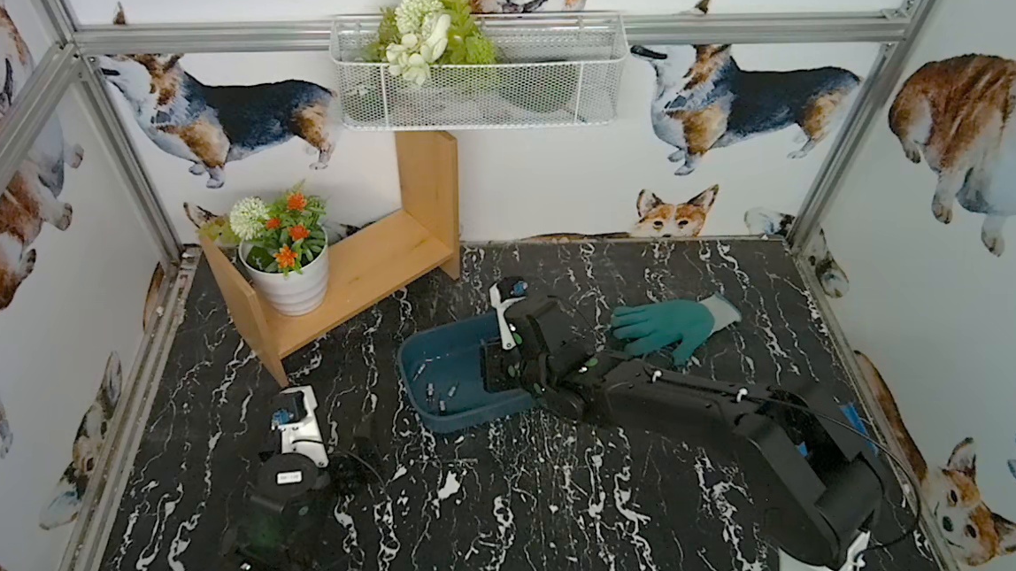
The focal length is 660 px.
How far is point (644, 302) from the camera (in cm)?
115.4
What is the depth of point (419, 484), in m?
0.944
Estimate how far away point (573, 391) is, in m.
0.708
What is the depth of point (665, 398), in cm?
62.0
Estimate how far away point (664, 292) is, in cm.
117.4
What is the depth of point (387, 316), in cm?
113.8
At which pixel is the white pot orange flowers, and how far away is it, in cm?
(284, 250), 94.4 cm
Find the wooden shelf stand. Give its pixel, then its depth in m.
(392, 250), 1.145 m
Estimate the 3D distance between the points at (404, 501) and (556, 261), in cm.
52.7
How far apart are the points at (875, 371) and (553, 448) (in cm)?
56.5
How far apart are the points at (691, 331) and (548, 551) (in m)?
0.446
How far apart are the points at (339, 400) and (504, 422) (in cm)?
25.9
